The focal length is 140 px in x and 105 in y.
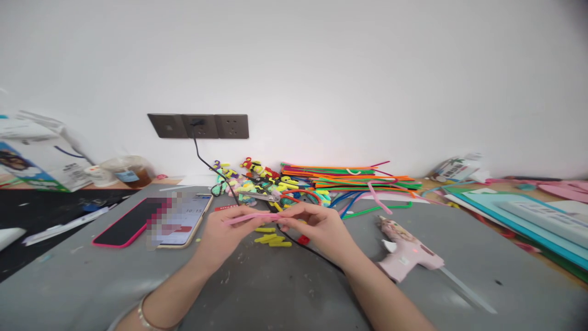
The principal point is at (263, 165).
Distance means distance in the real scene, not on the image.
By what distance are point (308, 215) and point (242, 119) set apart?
1.066 feet

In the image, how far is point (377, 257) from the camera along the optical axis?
0.250m

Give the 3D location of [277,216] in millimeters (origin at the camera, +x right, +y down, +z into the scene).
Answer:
(21, 102, 217)

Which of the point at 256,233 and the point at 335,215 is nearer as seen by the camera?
the point at 335,215

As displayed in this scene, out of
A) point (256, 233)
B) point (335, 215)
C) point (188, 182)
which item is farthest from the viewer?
point (188, 182)

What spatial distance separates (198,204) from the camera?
1.198 feet

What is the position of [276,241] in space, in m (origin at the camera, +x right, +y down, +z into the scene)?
(0.024, 0.188, 0.269)

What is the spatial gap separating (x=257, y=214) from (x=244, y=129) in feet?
0.956

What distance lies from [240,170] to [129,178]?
0.337 meters

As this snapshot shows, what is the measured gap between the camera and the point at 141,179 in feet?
1.544

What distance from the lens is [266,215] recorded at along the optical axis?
210 mm

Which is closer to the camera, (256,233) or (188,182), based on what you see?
(256,233)

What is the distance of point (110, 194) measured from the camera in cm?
43.7

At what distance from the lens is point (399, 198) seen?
382 millimetres

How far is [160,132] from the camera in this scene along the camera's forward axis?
15.40 inches

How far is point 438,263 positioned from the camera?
0.232 meters

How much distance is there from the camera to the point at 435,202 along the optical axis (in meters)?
0.383

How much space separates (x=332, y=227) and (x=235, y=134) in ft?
1.142

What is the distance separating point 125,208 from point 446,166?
95.5 cm

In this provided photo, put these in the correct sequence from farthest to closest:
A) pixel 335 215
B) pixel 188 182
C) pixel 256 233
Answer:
pixel 188 182
pixel 256 233
pixel 335 215

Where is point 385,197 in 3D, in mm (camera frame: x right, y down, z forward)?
(331, 111, 387)

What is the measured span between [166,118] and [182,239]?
0.373 metres
